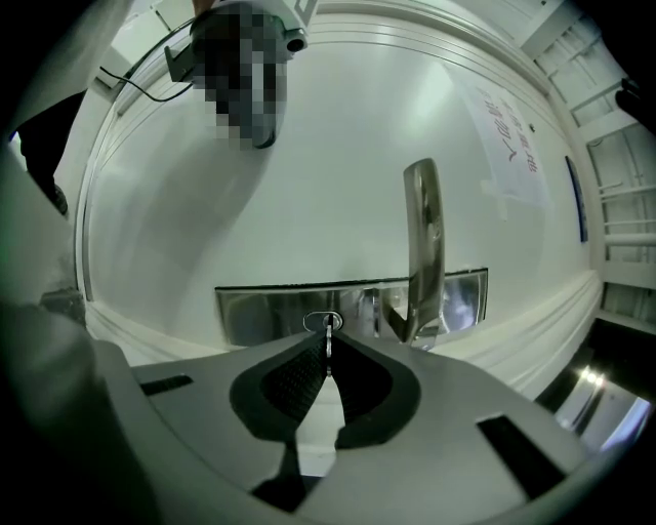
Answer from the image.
In terms of distance to the camera, which is greater: pixel (244, 188) or pixel (410, 183)?
Answer: Pixel (244, 188)
Point to a white door, then give the depth in cm. Write 'skip' for anything that's not in the picture.
Answer: (308, 174), 15.2 centimeters
Need depth of the lever handle at (424, 237) from the camera. (in cm)
Write 'skip' for anything that's not in the picture.
Answer: 8.5 centimeters
At which pixel can you see an oval keyhole, and how far away, in cm? Write 'skip' for anything that's not in the picture.
Answer: (322, 322), 14.5 centimeters
Locate a shiny lock plate with one point. Write 'skip' for anything that's not in the picture.
Answer: (262, 314)
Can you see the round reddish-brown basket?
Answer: No
Are the camera and pixel (397, 165) separated by more than 40 centimeters?
Answer: No
